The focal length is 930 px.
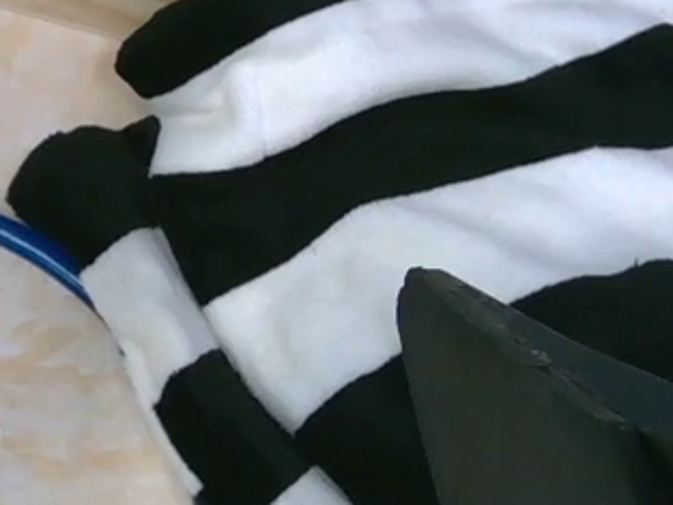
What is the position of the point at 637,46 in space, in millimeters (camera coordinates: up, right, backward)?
(91, 128, -429)

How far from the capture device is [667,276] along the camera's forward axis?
358 mm

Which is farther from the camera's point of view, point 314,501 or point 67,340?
point 67,340

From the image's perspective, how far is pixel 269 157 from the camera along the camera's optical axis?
1.191 ft

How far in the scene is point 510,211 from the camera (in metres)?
0.37

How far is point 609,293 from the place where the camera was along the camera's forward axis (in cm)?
35.0

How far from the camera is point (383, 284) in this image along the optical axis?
351 mm

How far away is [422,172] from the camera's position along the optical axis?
373 mm

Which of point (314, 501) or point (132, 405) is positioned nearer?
point (314, 501)

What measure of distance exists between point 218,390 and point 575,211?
0.15m

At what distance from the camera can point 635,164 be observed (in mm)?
395

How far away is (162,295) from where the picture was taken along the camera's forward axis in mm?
346

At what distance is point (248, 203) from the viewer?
36.4 centimetres

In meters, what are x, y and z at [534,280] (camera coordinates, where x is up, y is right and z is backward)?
(-0.009, 0.067, -0.350)

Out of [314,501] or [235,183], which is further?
[235,183]

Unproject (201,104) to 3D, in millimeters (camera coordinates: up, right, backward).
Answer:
(58, -53, -357)

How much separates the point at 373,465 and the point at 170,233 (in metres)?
0.11

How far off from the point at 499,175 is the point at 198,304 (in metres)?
0.13

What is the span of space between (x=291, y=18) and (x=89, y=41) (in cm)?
9.6

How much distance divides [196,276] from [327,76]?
0.303 feet
